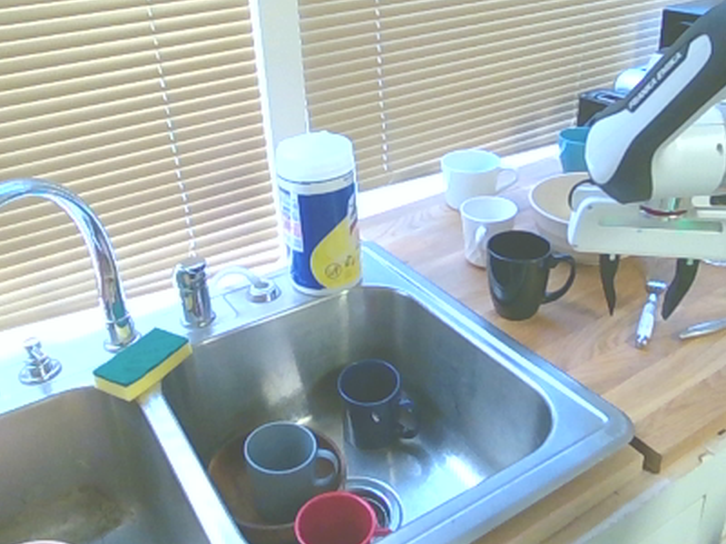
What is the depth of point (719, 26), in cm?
54.6
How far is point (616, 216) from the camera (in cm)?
84.9
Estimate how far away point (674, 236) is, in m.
0.85
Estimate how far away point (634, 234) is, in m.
0.85
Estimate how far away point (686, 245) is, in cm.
84.8
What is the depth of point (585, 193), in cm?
85.4
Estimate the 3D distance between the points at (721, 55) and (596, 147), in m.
0.17
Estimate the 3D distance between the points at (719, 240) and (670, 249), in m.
0.05
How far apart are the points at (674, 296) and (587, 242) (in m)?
0.14
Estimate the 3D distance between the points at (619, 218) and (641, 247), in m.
0.05
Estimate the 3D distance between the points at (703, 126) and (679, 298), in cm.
29.8
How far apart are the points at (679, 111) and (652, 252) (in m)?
0.31
